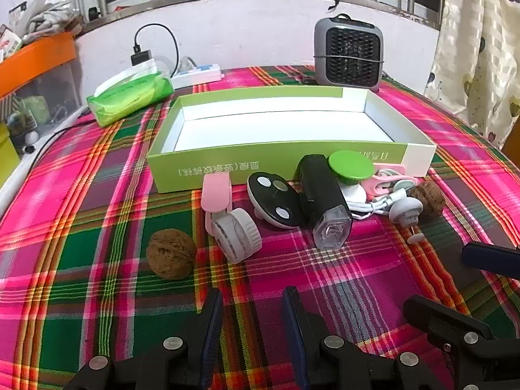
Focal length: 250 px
Question: Measure the black disc at (275, 201) to the pink clip at (216, 195), straight line. Answer in centimetres.
Answer: roughly 3.6 centimeters

Question: Planning a pinch grasp: is the black lamp at (322, 202) narrower than the 1.1 centimeters finger gap? Reply YES or NO.
Answer: NO

Question: What distance separates the box at (284, 157) from the tabletop at (89, 280), in centimetres?
Answer: roughly 16.1 centimeters

